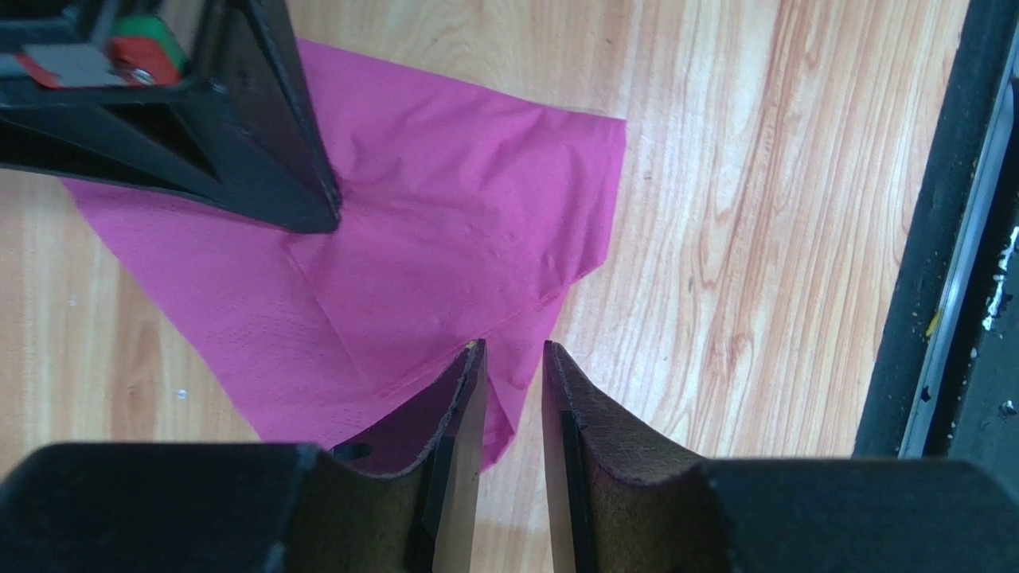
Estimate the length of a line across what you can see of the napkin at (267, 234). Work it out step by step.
Physical size ≈ 16.4 cm
Edge pixels: (62, 183), (560, 309)
Size in pixels = √((560 − 62)² + (309 − 183)²) = 514 px
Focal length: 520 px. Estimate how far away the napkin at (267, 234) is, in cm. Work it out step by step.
Distance = focal length × physical size / size in pixels = 520 × 16.4 / 514 = 16.6 cm
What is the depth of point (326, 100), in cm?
16.5
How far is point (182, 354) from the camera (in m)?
0.17
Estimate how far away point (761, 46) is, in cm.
17.7
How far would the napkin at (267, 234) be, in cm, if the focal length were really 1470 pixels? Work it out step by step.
Distance = focal length × physical size / size in pixels = 1470 × 16.4 / 514 = 46.9 cm
